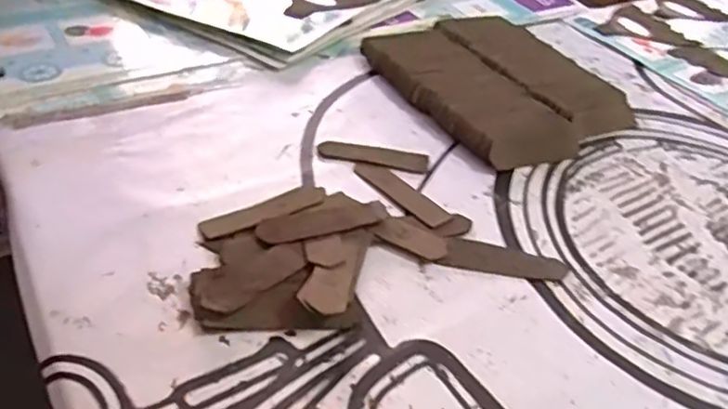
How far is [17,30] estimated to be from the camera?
0.659 m

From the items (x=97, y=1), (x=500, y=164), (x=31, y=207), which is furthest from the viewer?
(x=97, y=1)

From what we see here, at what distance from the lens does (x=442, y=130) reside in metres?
0.599

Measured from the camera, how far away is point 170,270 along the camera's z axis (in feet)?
1.437

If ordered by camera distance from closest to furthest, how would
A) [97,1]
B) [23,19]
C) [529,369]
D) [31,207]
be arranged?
[529,369] → [31,207] → [23,19] → [97,1]

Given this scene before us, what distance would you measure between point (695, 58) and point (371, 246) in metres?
0.551

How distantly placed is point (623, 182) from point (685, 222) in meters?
0.064

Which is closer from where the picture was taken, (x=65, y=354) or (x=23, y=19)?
(x=65, y=354)

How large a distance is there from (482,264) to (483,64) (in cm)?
28.2

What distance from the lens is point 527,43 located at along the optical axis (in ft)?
2.285

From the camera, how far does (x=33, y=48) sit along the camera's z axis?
640 millimetres

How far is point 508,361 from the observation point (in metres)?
0.406

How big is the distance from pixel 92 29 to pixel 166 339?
0.444m

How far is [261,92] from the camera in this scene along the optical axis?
2.047 feet

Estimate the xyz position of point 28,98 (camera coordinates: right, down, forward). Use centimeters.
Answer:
(-31.0, -9.8, 57.3)

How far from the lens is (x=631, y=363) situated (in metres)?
0.415

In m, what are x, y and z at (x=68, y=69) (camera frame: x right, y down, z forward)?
(-0.294, -0.135, 0.617)

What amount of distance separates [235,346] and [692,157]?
0.479 m

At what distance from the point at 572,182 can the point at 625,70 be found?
0.850 feet

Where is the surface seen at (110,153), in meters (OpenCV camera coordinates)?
(-0.216, -0.043, 0.528)

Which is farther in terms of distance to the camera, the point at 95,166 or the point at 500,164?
the point at 500,164

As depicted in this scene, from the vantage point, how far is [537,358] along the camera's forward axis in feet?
1.341

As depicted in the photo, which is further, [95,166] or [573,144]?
[573,144]
